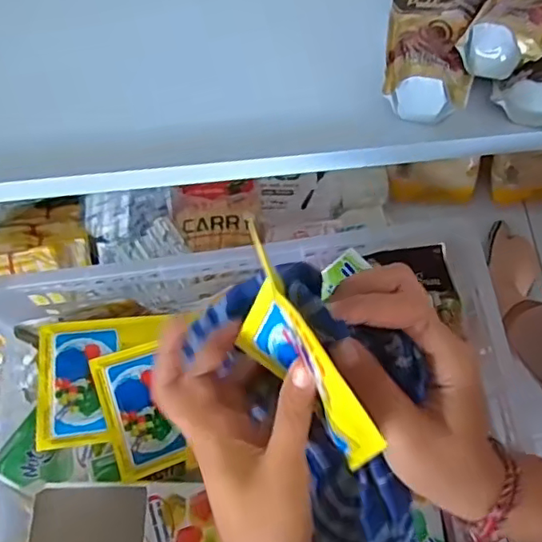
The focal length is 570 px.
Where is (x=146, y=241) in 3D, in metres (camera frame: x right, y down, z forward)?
(-0.179, -0.044, 0.866)

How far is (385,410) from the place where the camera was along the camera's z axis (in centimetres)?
25.6

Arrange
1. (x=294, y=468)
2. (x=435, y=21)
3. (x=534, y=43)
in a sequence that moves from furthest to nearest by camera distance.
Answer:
(x=435, y=21), (x=534, y=43), (x=294, y=468)

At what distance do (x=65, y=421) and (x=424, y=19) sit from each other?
465 mm

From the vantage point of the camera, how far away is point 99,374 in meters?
0.46

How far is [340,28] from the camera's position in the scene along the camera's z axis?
2.229ft

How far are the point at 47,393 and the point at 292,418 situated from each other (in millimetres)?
271

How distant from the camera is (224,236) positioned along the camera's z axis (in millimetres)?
859

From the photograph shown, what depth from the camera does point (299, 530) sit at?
27.9 cm

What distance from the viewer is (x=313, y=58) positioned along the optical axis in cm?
70.7

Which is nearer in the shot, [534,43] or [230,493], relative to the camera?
[230,493]

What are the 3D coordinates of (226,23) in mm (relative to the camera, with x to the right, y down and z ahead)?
(-52, -299, 700)

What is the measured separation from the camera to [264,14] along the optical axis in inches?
27.28

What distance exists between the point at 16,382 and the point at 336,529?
0.34m

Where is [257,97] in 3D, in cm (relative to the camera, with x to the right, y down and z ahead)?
(-1.5, -22.3, 73.8)

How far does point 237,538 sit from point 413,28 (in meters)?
0.45

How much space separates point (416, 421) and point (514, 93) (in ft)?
1.13

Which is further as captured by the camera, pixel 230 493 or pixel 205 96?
pixel 205 96

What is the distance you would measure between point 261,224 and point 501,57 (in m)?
0.47

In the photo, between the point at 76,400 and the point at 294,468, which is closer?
the point at 294,468

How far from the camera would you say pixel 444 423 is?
0.26 meters

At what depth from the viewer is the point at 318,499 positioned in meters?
0.33

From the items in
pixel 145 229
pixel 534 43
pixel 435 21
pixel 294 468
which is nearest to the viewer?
pixel 294 468
